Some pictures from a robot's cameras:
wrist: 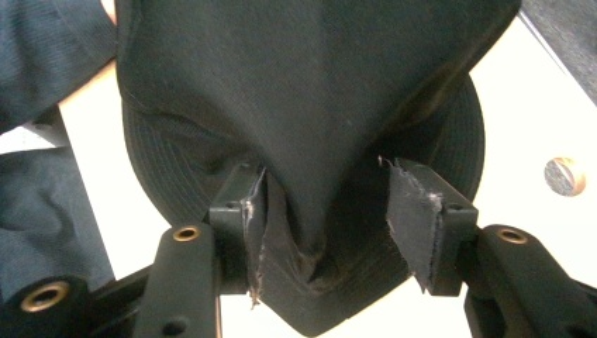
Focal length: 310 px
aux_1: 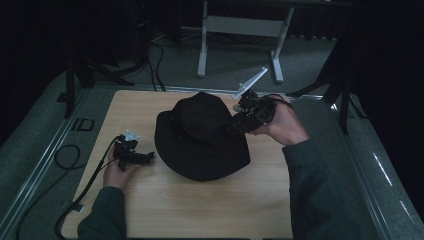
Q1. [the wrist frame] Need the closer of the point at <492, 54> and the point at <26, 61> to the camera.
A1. point at <26, 61>

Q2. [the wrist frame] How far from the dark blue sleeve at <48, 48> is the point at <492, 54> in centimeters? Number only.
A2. 54.6

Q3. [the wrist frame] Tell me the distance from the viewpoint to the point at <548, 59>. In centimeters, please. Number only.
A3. 40.6

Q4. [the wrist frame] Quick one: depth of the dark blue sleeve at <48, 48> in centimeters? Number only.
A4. 34.4

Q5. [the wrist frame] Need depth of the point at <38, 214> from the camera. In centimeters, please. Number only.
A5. 37.1

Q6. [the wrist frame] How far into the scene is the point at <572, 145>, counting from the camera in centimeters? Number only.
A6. 37.4

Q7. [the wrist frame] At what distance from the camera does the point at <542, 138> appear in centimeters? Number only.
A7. 37.7

